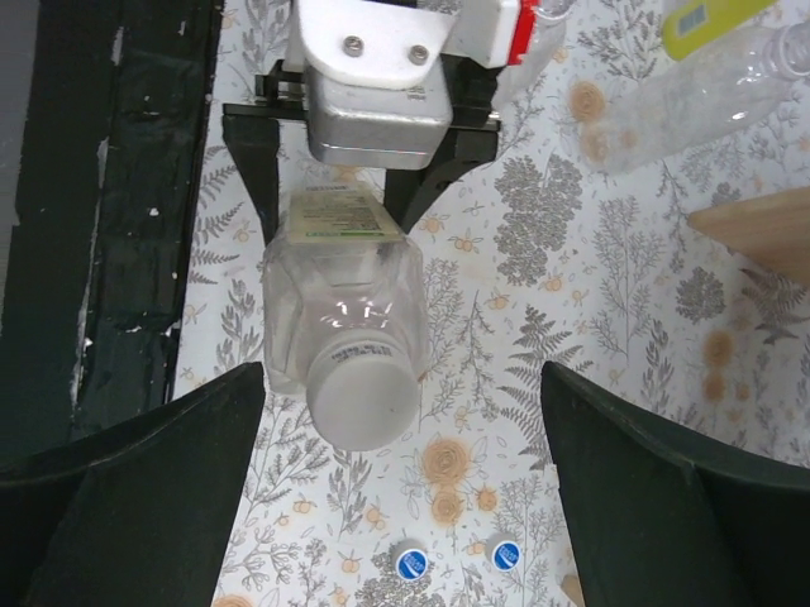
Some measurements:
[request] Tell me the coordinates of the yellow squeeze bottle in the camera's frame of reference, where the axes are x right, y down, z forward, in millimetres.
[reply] (272, -266, 455)
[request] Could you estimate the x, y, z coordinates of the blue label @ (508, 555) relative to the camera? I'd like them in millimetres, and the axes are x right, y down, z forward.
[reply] (93, 224, 448)
